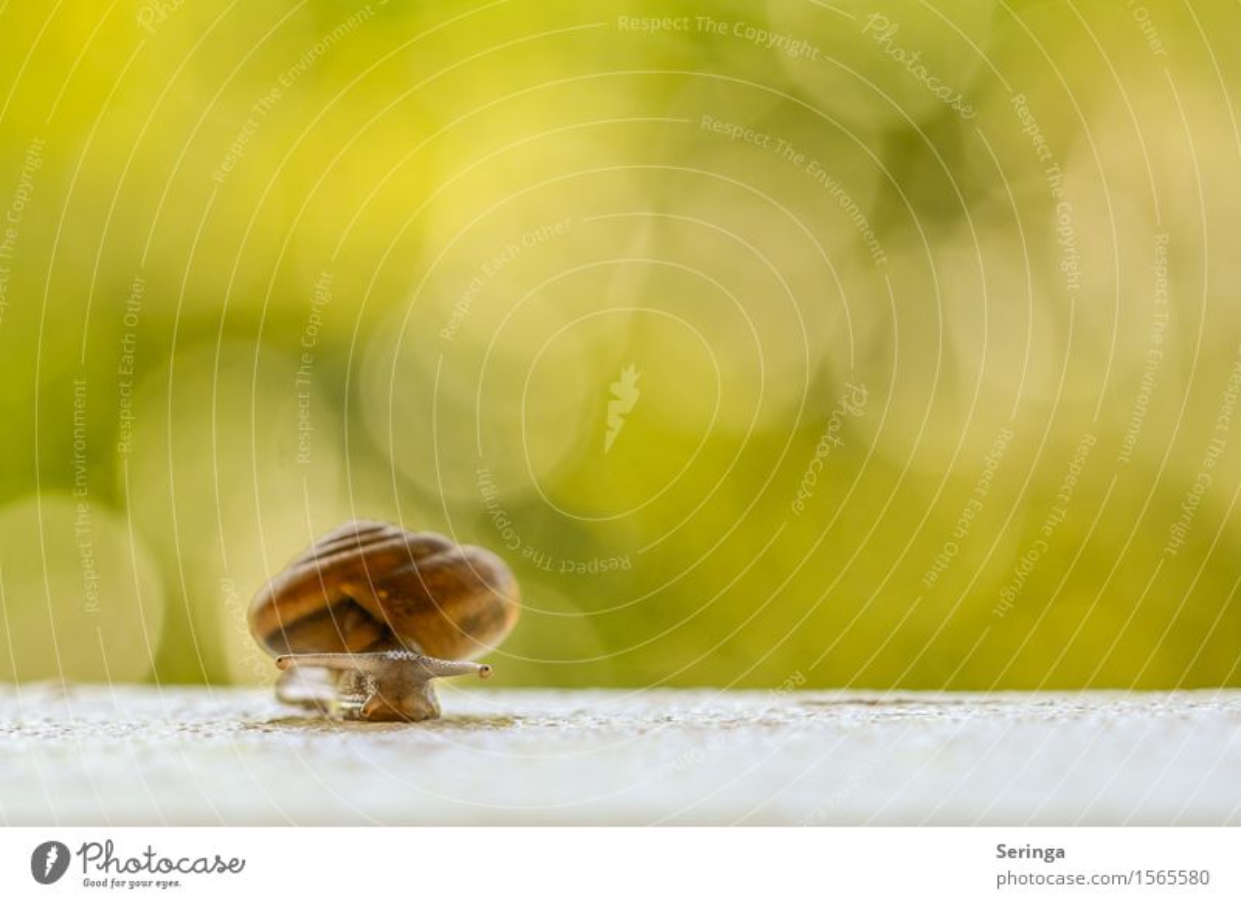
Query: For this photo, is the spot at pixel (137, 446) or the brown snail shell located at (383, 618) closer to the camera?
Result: brown snail shell located at (383, 618)
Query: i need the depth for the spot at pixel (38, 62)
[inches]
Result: 8.0
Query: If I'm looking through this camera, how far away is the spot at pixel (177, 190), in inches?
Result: 8.0
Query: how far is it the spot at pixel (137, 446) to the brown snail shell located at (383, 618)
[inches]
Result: 3.0
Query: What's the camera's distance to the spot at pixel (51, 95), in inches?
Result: 8.0
